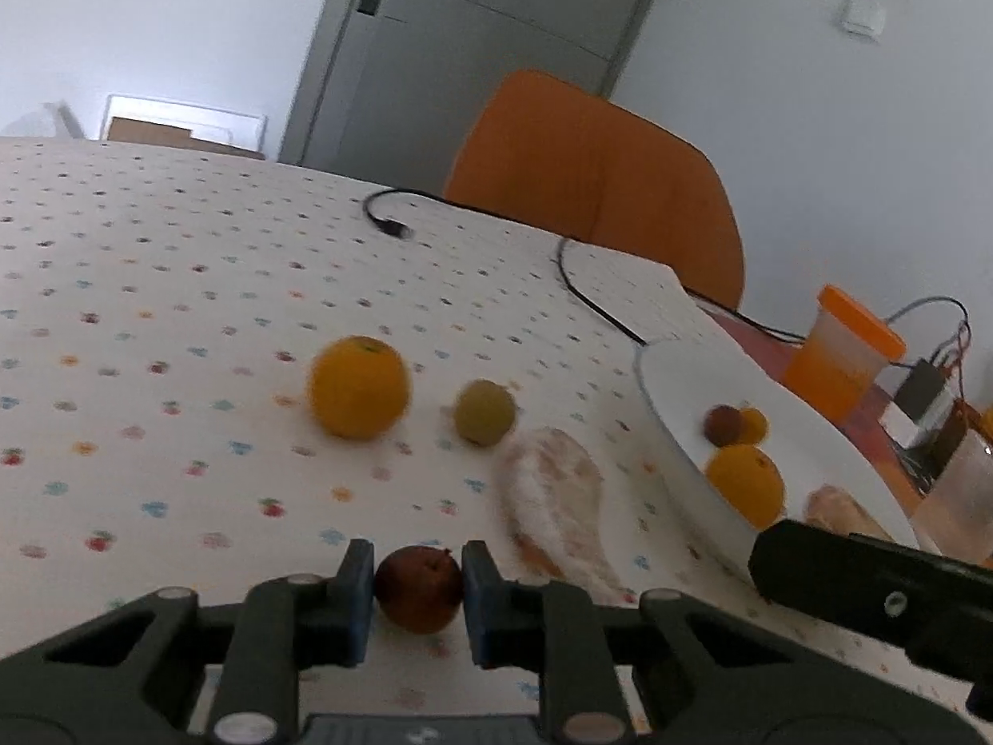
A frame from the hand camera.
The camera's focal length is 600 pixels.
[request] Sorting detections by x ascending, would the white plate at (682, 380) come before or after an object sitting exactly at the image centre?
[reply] after
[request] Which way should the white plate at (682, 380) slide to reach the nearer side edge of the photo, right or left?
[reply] right
